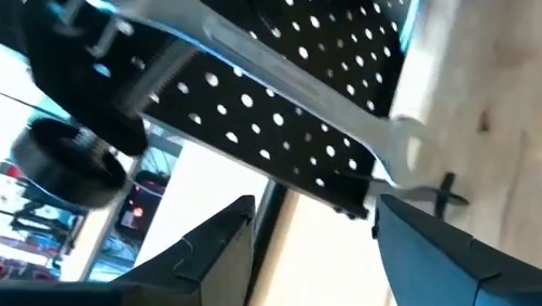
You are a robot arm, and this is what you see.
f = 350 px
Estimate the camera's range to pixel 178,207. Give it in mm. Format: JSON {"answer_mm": 710}
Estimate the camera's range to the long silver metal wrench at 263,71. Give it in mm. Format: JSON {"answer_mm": 110}
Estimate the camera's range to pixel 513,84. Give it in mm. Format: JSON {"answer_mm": 219}
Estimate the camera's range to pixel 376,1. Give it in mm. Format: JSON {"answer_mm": 280}
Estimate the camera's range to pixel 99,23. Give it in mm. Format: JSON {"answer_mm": 117}
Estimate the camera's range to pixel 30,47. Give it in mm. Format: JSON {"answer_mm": 108}
